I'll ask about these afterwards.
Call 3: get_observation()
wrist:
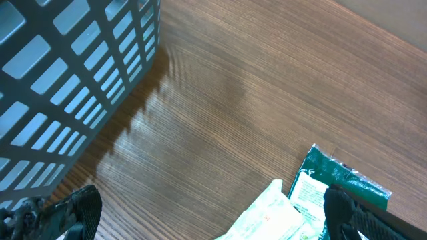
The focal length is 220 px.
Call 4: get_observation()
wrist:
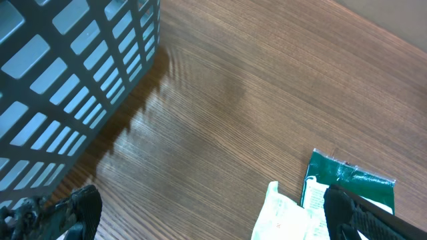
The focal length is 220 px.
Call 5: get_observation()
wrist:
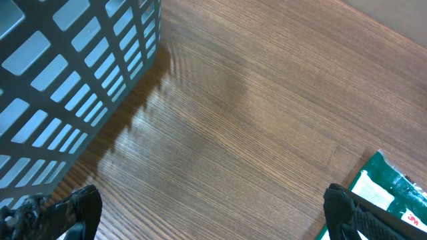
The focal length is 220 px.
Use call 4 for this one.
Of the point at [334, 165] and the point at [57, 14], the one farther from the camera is the point at [334, 165].
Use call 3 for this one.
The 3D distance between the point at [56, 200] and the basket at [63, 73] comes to 8 inches.
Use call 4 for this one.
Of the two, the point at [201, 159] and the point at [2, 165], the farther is the point at [201, 159].
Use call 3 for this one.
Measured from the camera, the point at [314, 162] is 13 inches away.
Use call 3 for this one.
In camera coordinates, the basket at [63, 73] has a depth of 6 inches.
